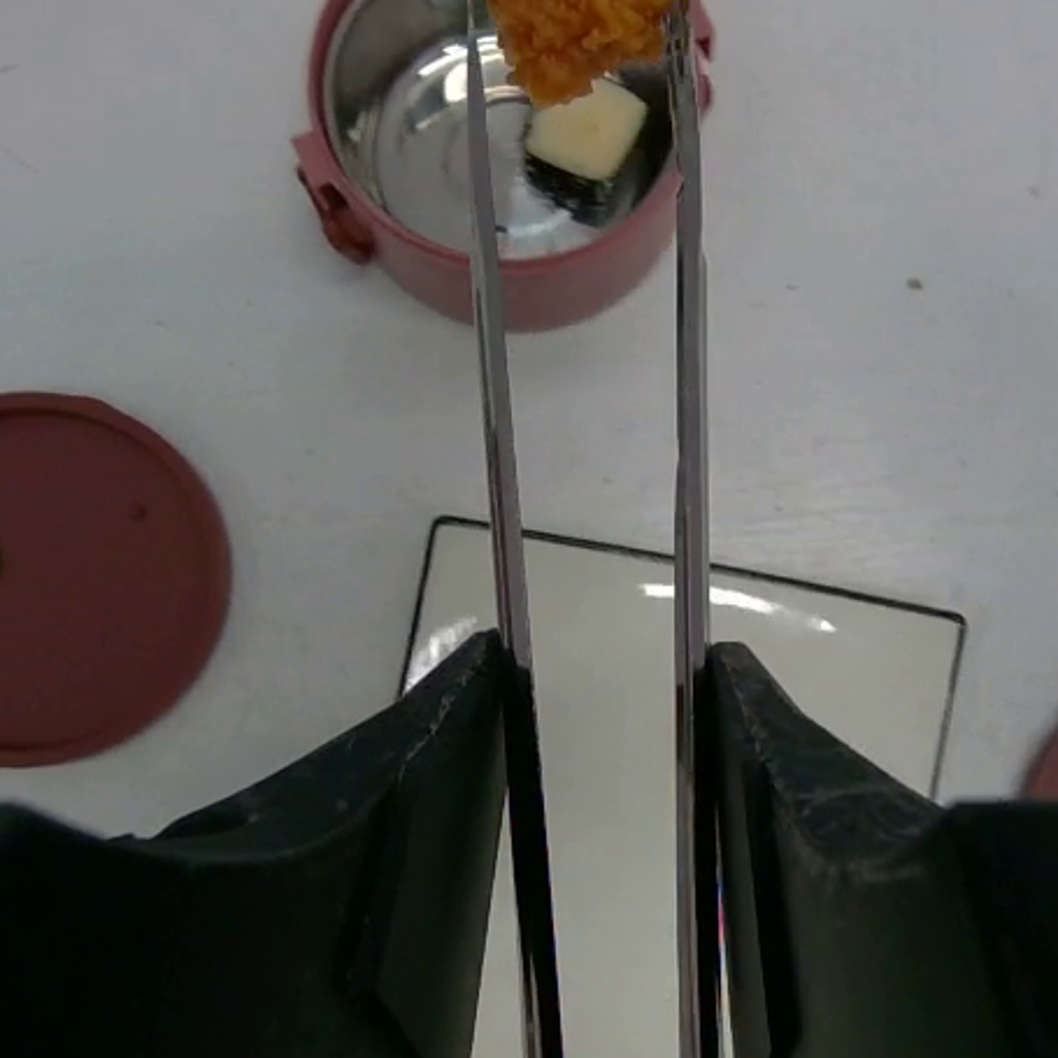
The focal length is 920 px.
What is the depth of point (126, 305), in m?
0.377
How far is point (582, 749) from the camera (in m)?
0.365
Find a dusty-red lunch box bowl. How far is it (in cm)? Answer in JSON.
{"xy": [380, 154], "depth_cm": 37.4}
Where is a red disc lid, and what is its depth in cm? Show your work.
Position in the image: (70, 535)
Edges: (74, 398), (74, 759)
Size in the image = 759 - 398 = 361 px
Real size ≈ 14.1 cm
Depth = focal length · real size / size in the image = 920 · 14.1 / 361 = 35.9 cm
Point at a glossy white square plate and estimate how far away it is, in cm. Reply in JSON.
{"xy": [861, 663], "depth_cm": 36.7}
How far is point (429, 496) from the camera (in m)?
0.378
